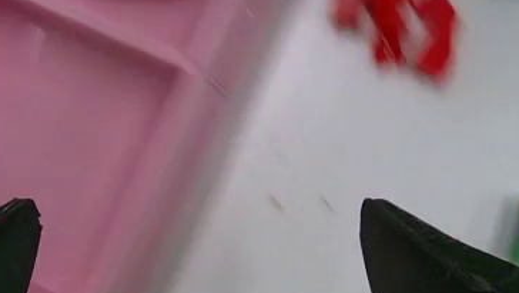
[request] To keep a napkin apart from the wide pink tray at pixel (10,82), which side of the photo, left or right, should it be placed on?
[reply] right
[request] To centre the wide pink tray at pixel (10,82) by extending the frame, which side should I extend, left or right?
[reply] left
